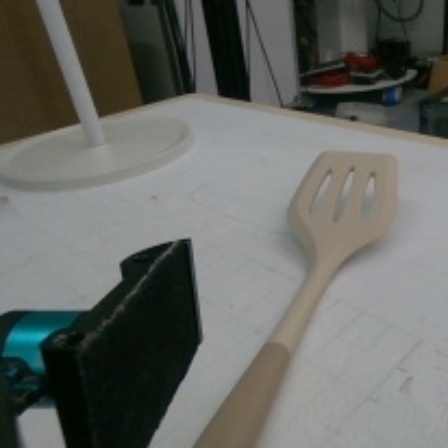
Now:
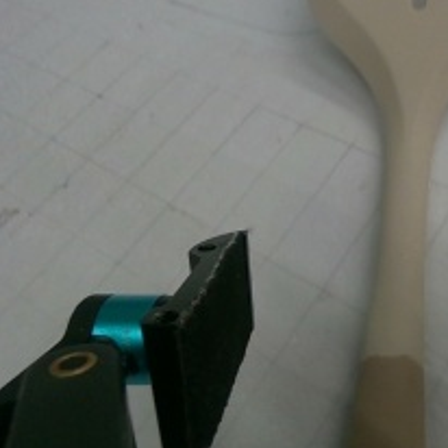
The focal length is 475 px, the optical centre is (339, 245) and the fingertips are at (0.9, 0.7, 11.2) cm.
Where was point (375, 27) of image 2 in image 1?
[312, 227]
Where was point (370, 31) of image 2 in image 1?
[310, 228]
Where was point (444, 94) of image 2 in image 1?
[340, 257]
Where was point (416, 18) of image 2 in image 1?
[333, 225]
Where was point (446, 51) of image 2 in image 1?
[344, 239]
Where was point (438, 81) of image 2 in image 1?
[338, 250]
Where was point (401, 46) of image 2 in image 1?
[323, 235]
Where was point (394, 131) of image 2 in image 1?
[312, 268]
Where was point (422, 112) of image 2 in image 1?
[327, 262]
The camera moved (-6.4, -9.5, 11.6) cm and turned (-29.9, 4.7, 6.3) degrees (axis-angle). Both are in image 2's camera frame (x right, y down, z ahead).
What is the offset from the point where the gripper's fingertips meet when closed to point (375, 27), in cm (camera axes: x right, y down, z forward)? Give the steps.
In image 1: (312, 227)
Lens distortion: small
Corrected for the turn = (312, 227) rotated by (29.9, -4.7, -6.3) degrees = (246, -47)
Parallax in x = 246 - 375 = -129 px
Pixels from centre = 246 - 339 = -93 px
Depth = (focal length * move right - pixels from centre * move ahead) / parallax = (475 * (-6.4) - (-93) * 11.6) / (-129) = (-3040 - (-1078.8)) / (-129) = -1961.2 / (-129) = 15.2 cm
Right of the camera = (x - centre x) * depth / focal length = (375 - 339) * 15.2 / 475 = 1.2 cm
Down from the camera = (y - centre y) * depth / focal length = (27 - 245) * 15.2 / 475 = -7.0 cm
Offset = (right, down, depth) - fingertips = (1.2, -7.0, 15.2) - (0.9, 0.7, 11.2) = (0.3, -7.7, 4.0) cm
Would closing now pinch that exact spot? no
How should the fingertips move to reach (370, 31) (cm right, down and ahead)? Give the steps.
In image 1: (310, 228)
Lens distortion: small
Corrected for the turn = (310, 228) rotated by (29.9, -4.7, -6.3) degrees = (243, -46)
Parallax in x = 243 - 370 = -127 px
Pixels from centre = 243 - 339 = -96 px
Depth = (focal length * move right - pixels from centre * move ahead) / parallax = (475 * (-6.4) - (-96) * 11.6) / (-127) = (-3040 - (-1113.6)) / (-127) = -1926.4 / (-127) = 15.2 cm
Right of the camera = (x - centre x) * depth / focal length = (370 - 339) * 15.2 / 475 = 1.0 cm
Down from the camera = (y - centre y) * depth / focal length = (31 - 245) * 15.2 / 475 = -6.8 cm
Offset = (right, down, depth) - fingertips = (1.0, -6.8, 15.2) - (0.9, 0.7, 11.2) = (0.1, -7.5, 4.0) cm
Would closing now pinch that exact spot? no
